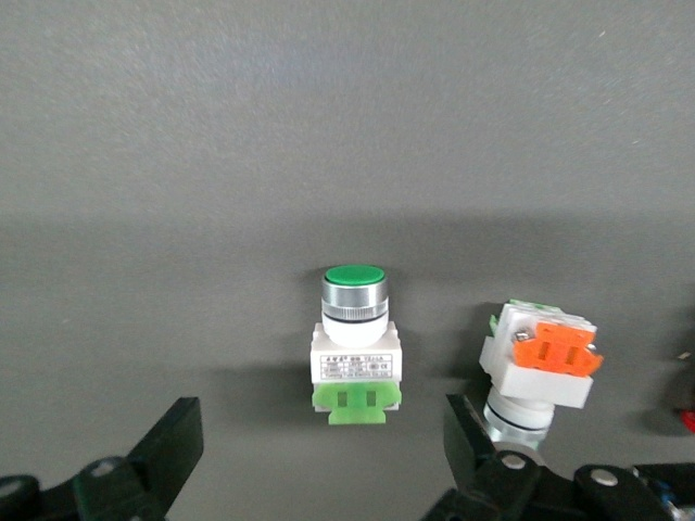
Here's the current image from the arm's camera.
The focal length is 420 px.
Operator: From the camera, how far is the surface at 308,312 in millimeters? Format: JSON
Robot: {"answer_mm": 193}
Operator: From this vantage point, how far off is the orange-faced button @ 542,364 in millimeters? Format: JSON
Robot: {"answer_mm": 169}
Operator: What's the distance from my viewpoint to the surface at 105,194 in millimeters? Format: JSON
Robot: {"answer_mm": 178}
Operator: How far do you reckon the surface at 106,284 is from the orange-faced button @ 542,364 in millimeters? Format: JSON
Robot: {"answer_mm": 191}
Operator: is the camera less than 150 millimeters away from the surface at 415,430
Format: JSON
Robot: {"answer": false}
